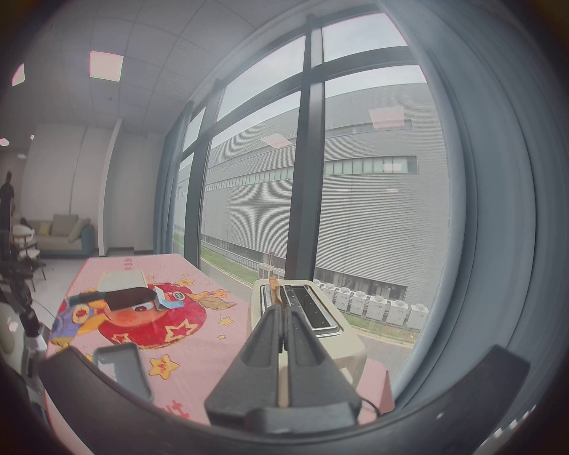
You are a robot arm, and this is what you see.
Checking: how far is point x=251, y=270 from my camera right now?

98.7 centimetres

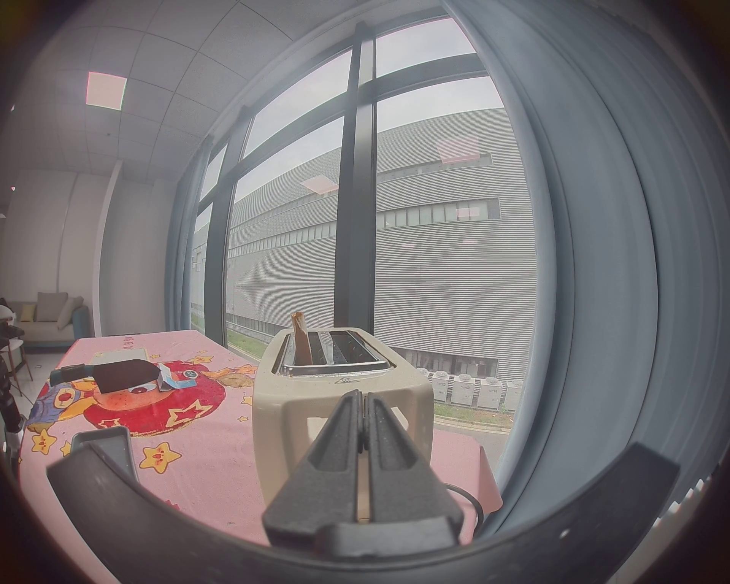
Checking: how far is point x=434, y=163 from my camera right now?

58.3 centimetres

